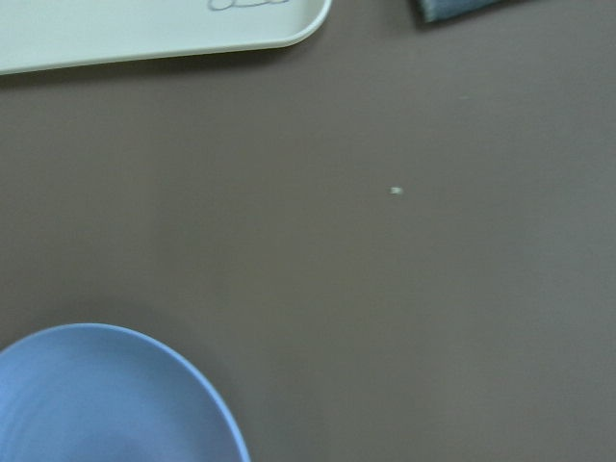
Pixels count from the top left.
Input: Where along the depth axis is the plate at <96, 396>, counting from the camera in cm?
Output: 29.7cm.
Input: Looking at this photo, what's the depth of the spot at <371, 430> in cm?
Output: 27.5cm.
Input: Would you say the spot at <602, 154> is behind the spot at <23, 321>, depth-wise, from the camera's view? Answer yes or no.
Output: No.
